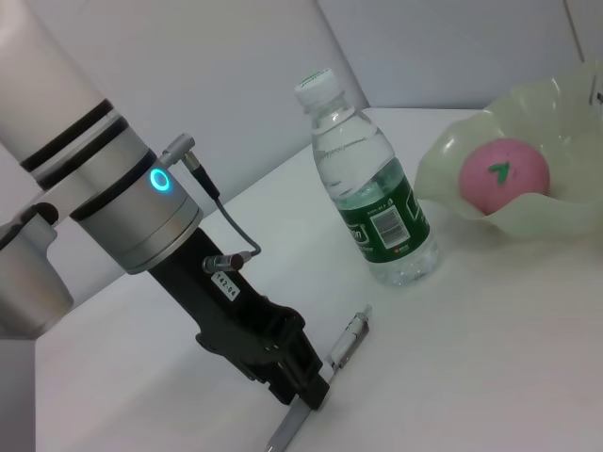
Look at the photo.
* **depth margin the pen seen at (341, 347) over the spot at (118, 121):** 121 mm
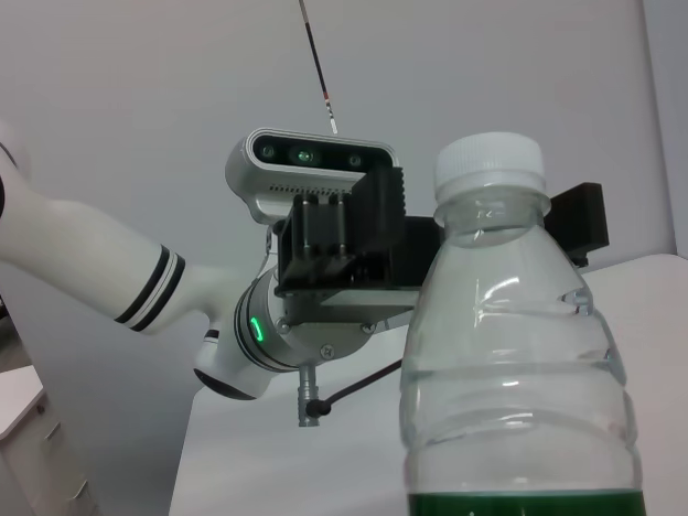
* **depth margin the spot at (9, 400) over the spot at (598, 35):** 803 mm
